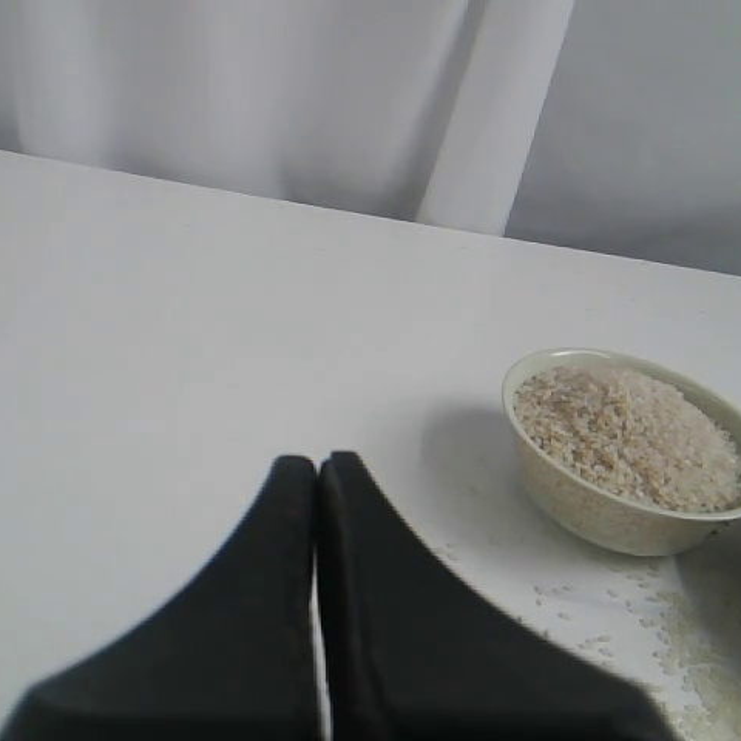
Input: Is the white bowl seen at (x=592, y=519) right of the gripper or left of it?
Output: right
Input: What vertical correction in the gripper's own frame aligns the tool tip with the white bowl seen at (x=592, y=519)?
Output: down 0.126 meters
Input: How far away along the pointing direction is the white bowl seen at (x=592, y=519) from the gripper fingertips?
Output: 0.192 meters
